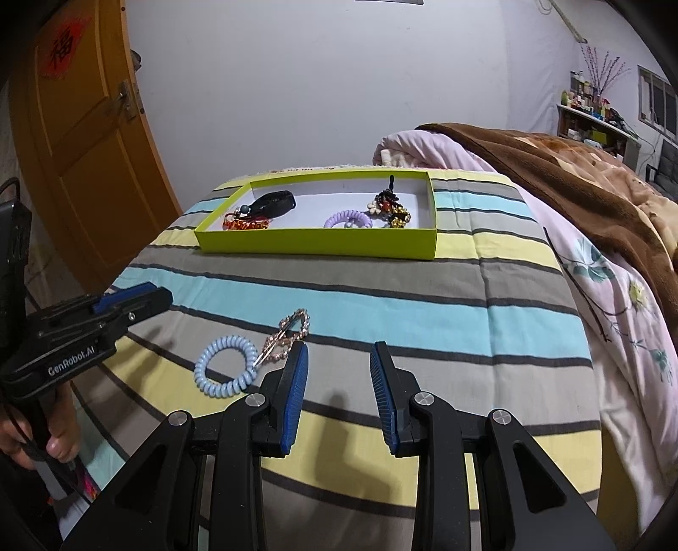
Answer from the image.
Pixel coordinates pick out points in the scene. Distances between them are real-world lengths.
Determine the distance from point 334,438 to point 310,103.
About 134.5 cm

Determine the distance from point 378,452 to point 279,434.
About 8.6 cm

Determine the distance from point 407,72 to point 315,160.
About 71.4 cm

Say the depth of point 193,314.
About 22.7 cm

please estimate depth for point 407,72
About 99.6 cm

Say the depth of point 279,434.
About 6.7 cm

